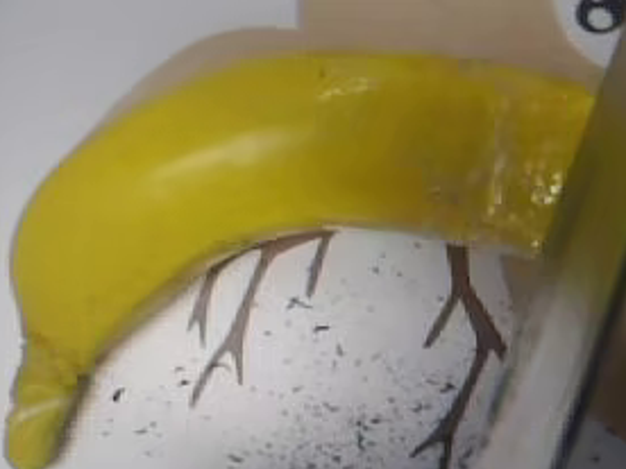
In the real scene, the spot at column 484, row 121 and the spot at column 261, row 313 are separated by 0.063 m, point to point.
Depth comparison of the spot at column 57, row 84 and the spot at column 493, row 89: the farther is the spot at column 57, row 84.
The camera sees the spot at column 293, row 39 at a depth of 0.234 m.
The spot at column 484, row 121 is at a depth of 0.199 m.
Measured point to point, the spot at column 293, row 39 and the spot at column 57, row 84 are 0.049 m apart.
